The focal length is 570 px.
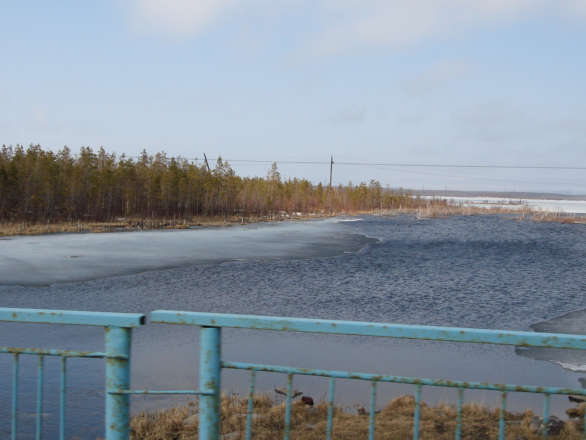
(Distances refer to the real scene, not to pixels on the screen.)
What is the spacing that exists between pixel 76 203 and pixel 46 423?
59.0 metres

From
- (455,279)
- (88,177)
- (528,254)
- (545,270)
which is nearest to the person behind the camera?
(455,279)

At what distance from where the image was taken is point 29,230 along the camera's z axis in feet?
135

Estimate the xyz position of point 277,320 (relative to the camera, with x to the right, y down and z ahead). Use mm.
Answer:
(-66, 420, 2406)

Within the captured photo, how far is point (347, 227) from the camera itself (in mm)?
54068

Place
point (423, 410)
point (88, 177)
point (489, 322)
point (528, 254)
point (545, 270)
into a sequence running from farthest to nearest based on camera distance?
point (88, 177)
point (528, 254)
point (545, 270)
point (489, 322)
point (423, 410)

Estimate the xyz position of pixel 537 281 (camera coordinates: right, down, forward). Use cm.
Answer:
(843, 214, 2038)

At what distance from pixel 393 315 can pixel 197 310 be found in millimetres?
4674

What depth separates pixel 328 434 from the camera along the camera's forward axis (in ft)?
8.55

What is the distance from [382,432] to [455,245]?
2967 centimetres

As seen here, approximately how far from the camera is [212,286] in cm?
1709

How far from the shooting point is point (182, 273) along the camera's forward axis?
19.6 metres

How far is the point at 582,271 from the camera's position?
23.9m

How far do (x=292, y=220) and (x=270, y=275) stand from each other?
53.0m

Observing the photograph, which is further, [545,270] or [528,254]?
[528,254]

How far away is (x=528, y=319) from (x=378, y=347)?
4.81m

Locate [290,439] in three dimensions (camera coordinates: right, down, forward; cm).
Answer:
(-3, 243, 638)

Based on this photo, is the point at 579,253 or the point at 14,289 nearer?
the point at 14,289

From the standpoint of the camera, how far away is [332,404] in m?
2.40

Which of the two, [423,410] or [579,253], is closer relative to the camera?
[423,410]

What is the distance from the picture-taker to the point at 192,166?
7844 cm

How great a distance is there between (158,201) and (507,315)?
60597mm

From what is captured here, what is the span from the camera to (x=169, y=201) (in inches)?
2802
